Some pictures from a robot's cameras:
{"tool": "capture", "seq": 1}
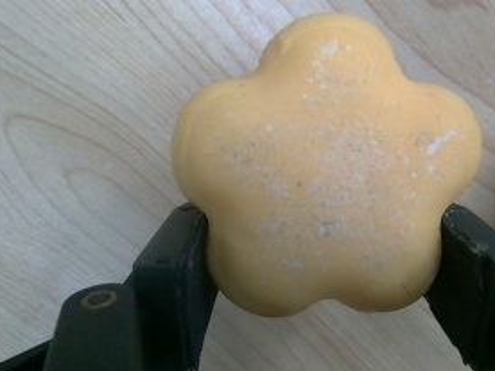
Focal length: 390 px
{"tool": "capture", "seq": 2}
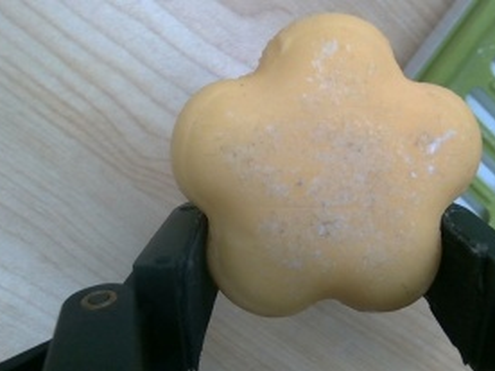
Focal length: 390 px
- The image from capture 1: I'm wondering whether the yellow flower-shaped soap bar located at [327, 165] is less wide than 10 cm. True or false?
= true
